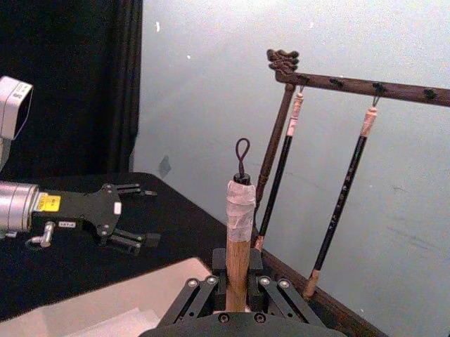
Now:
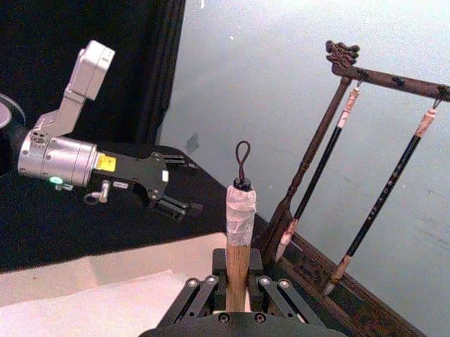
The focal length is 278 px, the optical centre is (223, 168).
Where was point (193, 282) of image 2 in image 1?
on the gripper
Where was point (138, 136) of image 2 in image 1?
[110, 165]
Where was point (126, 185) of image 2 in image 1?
[73, 224]
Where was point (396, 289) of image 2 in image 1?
[379, 294]
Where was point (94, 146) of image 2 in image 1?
[33, 187]
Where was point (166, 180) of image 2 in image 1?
[118, 212]
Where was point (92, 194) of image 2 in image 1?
[32, 240]
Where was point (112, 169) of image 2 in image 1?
[56, 209]
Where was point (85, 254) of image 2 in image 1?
[37, 305]
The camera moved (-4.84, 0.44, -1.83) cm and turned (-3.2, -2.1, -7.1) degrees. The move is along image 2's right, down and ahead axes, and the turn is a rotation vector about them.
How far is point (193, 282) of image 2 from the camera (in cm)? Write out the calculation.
Same point in image 1: it moves with the camera, so can't triangulate
Estimated depth ≈ 13.2 cm
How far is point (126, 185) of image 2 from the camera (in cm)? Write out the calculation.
Same point in image 1: (73, 224)
Lens distortion: small
Corrected for the turn = (73, 224) rotated by (3.2, 2.1, 7.1) degrees = (82, 189)
Parallax in x = 82 − 126 = -44 px
Pixels from centre = 82 − 223 = -141 px
Depth = (focal length × move right − pixels from centre × move ahead) / parallax = (278 × (-4.84) − (-141) × (-1.83)) / (-44) = (-1345.52 − 258.03) / (-44) = -1603.55 / (-44) = 36.4 cm
